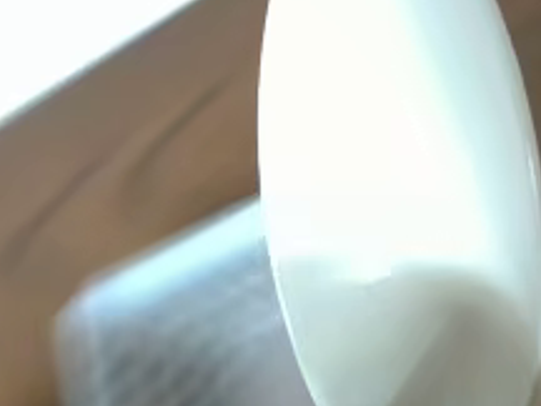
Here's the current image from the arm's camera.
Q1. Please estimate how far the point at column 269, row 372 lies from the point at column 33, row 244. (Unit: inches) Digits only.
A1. 7.5

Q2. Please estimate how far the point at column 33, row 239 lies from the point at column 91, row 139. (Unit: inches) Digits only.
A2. 2.7

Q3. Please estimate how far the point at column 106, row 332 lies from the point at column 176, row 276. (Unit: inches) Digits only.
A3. 1.5

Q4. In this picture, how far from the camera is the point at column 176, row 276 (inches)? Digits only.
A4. 13.5

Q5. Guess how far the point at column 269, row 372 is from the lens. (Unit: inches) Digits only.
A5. 15.5

